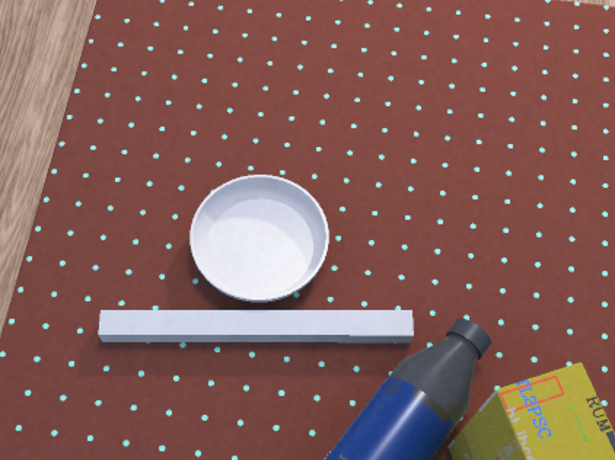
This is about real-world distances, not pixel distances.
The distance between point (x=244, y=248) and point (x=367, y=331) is 119 millimeters.
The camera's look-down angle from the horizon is 64 degrees.
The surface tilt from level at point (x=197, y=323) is 0 degrees.
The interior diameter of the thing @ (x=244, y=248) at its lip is 102 millimeters.
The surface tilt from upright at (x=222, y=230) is 90 degrees.
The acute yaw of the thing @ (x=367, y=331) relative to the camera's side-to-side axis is 0 degrees.
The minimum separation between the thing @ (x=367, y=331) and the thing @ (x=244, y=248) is 7 millimeters.
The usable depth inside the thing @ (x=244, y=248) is 19 millimeters.
